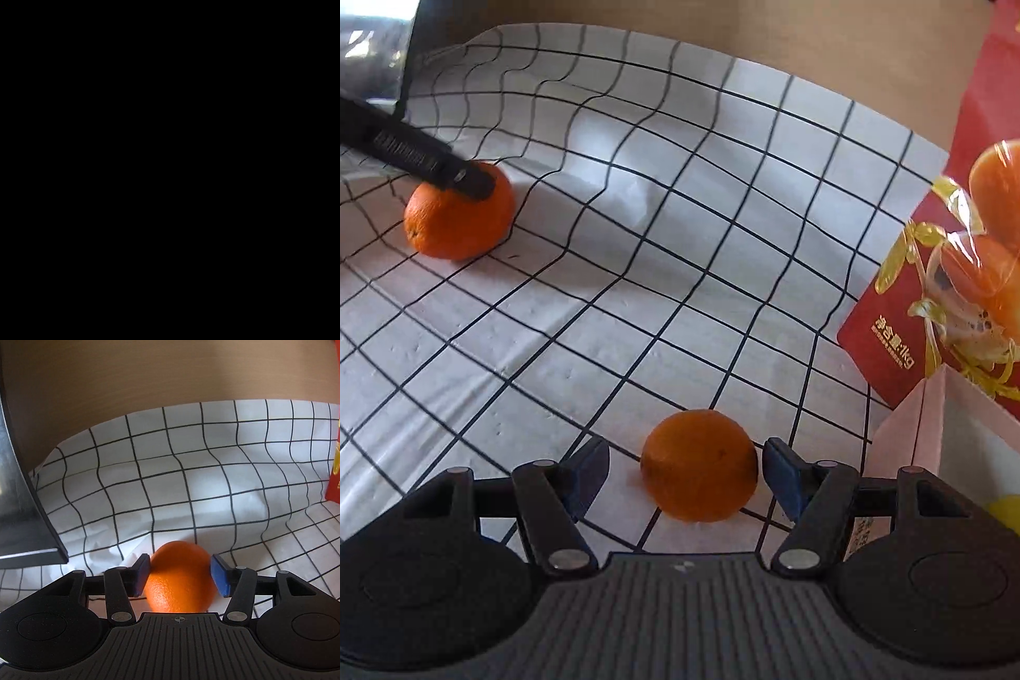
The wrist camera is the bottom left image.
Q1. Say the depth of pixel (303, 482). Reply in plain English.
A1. About 10 inches from the camera.

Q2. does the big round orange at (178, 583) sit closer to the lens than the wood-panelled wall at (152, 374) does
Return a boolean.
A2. true

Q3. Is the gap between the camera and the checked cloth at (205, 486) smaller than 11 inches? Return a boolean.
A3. true

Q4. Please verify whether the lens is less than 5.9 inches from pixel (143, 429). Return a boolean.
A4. false

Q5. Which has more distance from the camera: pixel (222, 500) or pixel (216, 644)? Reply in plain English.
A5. That's pixel (222, 500).

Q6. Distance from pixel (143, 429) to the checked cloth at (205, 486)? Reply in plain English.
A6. It comes to 4 inches.

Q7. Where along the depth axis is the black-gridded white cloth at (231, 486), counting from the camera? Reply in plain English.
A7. The camera is 9 inches from the black-gridded white cloth at (231, 486).

